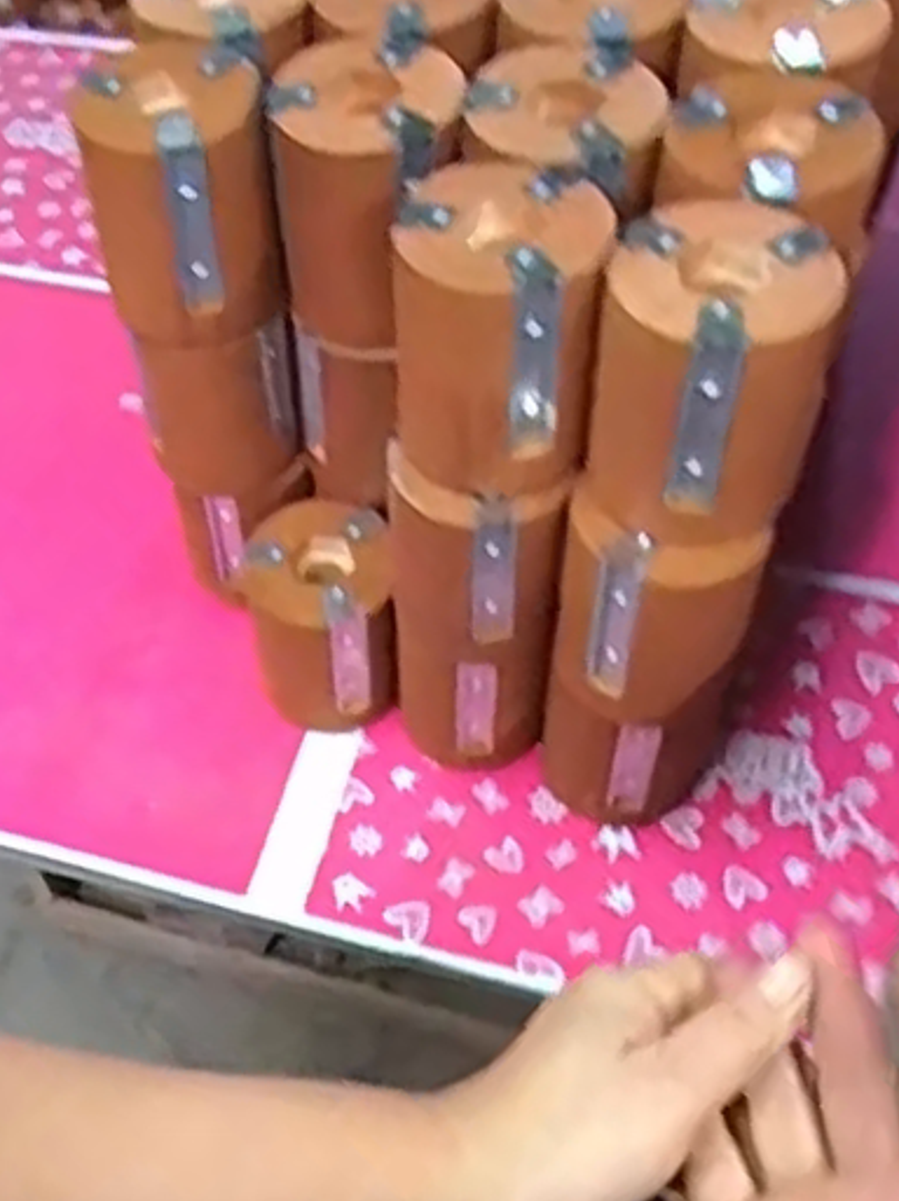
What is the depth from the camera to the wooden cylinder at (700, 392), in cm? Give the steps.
Opposite edges: (714, 202), (714, 543)
True span across the view ≈ 12.8 cm
Apparent span = 543 - 202 = 341 px
Focal length ≈ 1370 px
Distance from the camera = focal length × true span / apparent span = 1370 × 12.8 / 341 = 51.4 cm
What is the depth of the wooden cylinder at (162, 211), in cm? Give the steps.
Opposite edges: (158, 40), (191, 343)
True span across the view ≈ 13.1 cm
Apparent span = √((191 - 158)² + (343 - 40)²) = 305 px
Distance from the camera = focal length × true span / apparent span = 1370 × 13.1 / 305 = 58.8 cm
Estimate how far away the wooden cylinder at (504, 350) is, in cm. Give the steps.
Opposite edges: (516, 166), (461, 493)
True span across the view ≈ 13.0 cm
Apparent span = √((516 - 461)² + (493 - 166)²) = 332 px
Distance from the camera = focal length × true span / apparent span = 1370 × 13.0 / 332 = 53.6 cm
